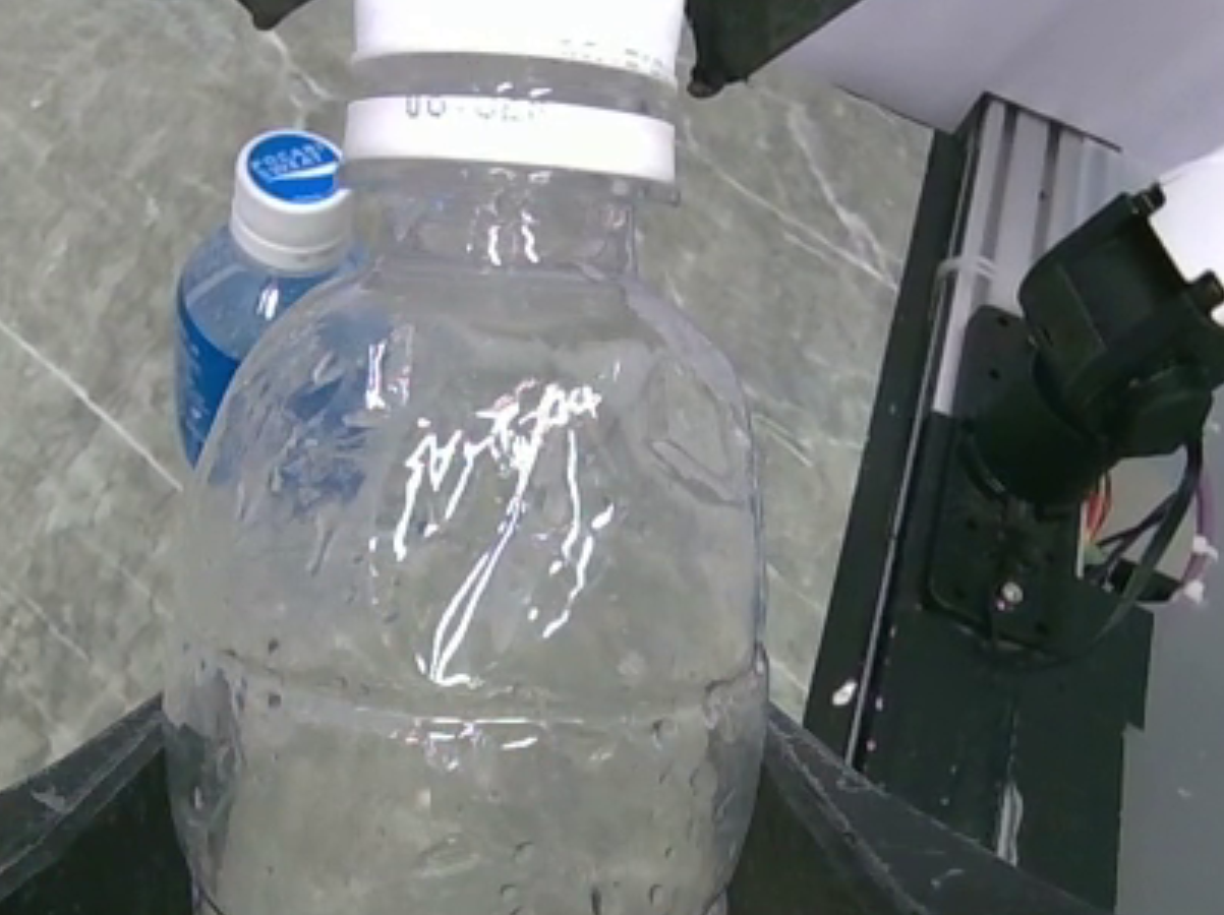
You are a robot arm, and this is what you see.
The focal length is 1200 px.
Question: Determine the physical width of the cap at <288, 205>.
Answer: Something like 2.9 centimeters.

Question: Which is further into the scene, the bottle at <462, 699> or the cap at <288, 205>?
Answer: The cap is the more distant one.

